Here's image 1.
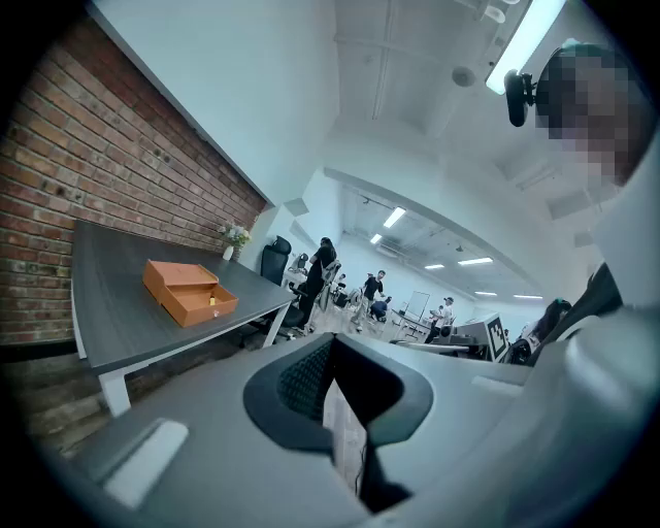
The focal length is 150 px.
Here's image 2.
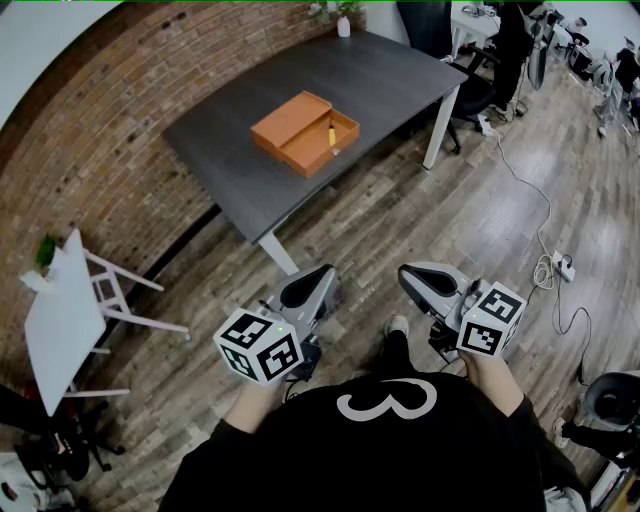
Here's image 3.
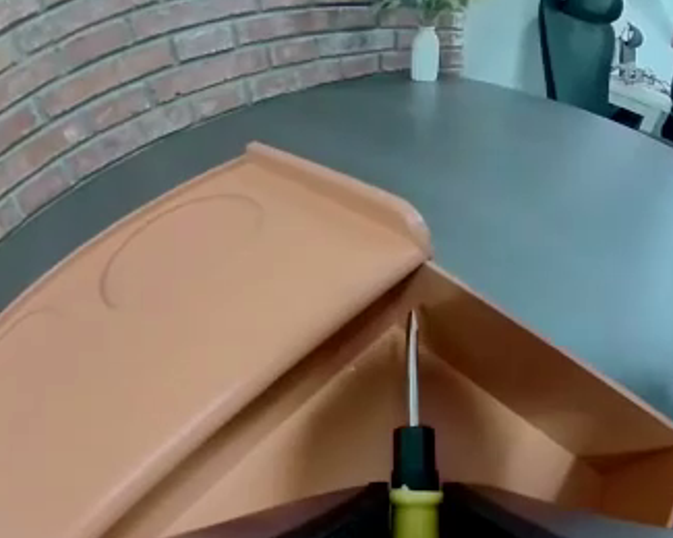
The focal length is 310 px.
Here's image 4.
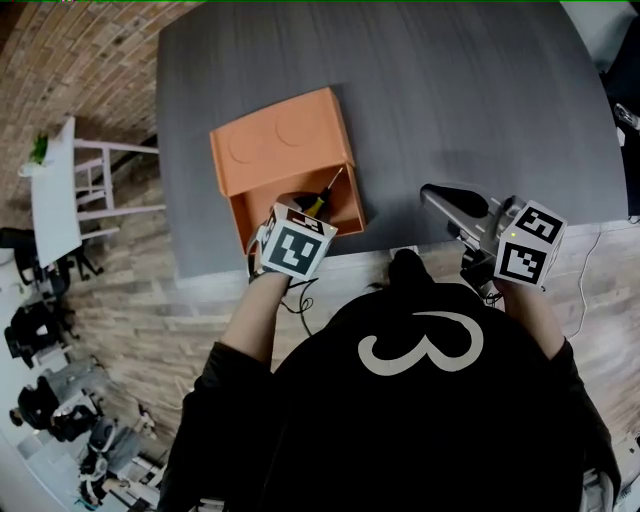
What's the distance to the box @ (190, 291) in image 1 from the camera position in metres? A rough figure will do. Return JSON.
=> {"answer_m": 0.4}
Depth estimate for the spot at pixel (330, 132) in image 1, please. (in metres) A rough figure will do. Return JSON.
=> {"answer_m": 1.7}
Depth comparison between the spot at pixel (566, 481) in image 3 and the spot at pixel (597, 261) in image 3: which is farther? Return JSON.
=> {"answer": "spot at pixel (597, 261) in image 3"}
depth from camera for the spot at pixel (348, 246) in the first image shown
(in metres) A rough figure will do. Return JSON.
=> {"answer_m": 5.4}
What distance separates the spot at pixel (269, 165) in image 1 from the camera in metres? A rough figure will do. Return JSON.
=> {"answer_m": 1.1}
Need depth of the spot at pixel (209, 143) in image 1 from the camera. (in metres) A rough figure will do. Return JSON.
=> {"answer_m": 0.7}
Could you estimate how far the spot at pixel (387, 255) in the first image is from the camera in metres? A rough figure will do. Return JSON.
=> {"answer_m": 5.2}
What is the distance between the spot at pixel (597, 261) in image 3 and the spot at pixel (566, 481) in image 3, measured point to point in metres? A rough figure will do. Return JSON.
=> {"answer_m": 0.2}
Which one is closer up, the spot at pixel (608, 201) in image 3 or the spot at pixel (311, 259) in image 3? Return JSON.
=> {"answer": "spot at pixel (311, 259) in image 3"}
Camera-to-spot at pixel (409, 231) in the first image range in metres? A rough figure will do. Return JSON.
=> {"answer_m": 4.2}
